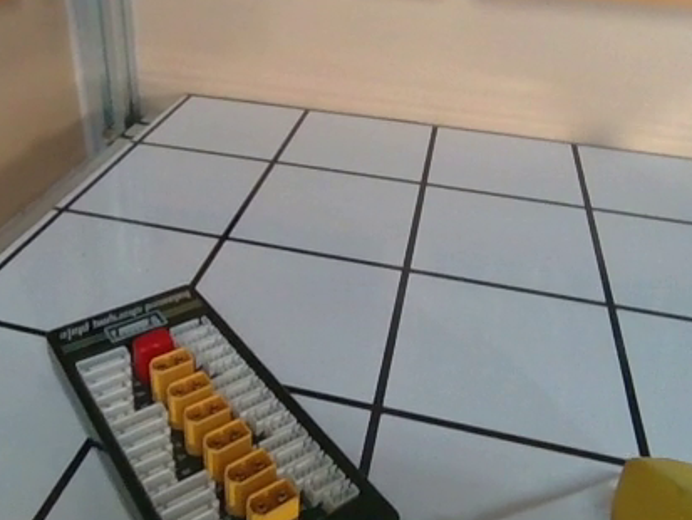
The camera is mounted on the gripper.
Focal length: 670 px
The camera sees point (666, 141) at a depth of 49.3 cm.
The range from the camera to point (394, 223) is 39.0 cm.
Between point (361, 294) and point (573, 483), the nearer to the camera turns out to be point (573, 483).
Of point (439, 202) and point (426, 509), nearest the camera position is point (426, 509).
